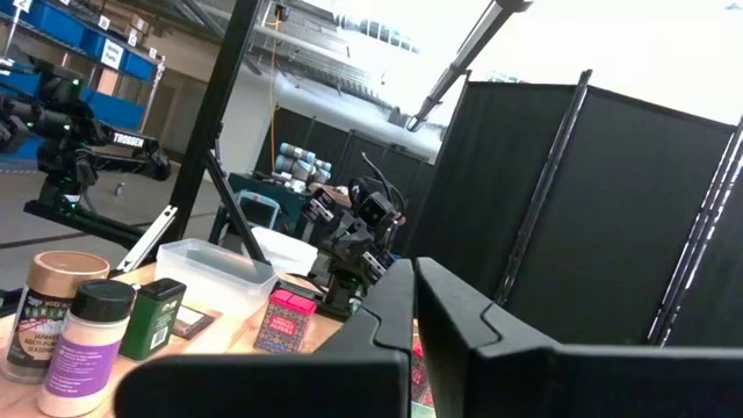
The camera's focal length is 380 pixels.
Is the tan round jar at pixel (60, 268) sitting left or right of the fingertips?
left
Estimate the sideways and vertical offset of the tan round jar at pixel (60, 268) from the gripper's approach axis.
left by 300 mm; down by 115 mm
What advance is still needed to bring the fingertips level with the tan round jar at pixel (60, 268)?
about 207 mm
